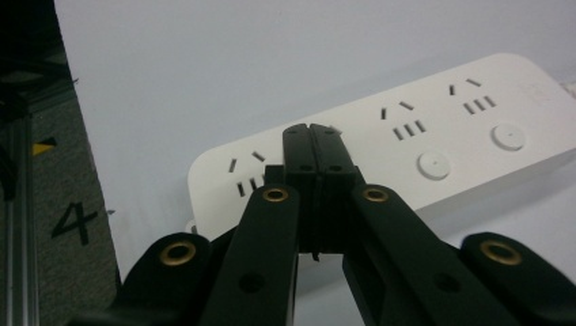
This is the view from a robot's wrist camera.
[request] Teleop here, how wide is the round white button near (432, 160) so I can set the jaws? Measure in centimeters.
[reply] About 1.5 centimetres across.
[request] Please determine how far apart the power strip near (450, 136) and the round white button near (432, 160) are. Measure in centimeters.
[reply] My estimate is 1.9 centimetres.
